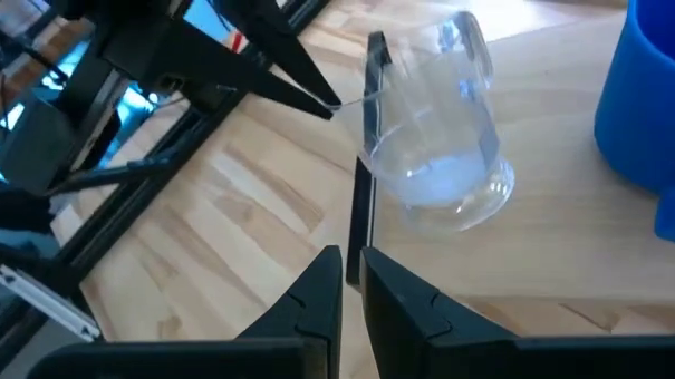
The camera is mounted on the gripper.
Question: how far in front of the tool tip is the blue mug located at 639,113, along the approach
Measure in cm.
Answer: 6.4 centimetres.

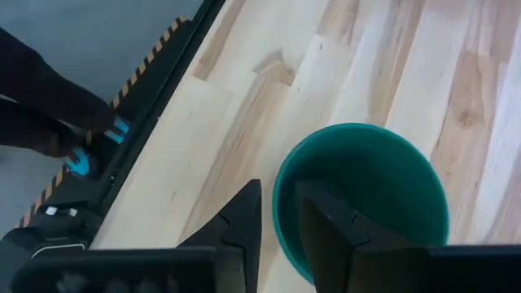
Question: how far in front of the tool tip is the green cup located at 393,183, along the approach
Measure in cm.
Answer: 2.8 centimetres.

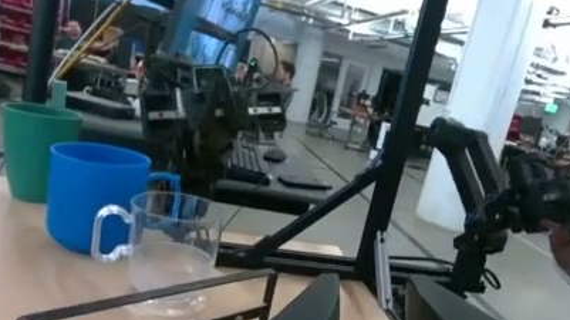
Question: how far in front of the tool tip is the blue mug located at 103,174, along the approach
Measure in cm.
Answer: 31.3 centimetres.

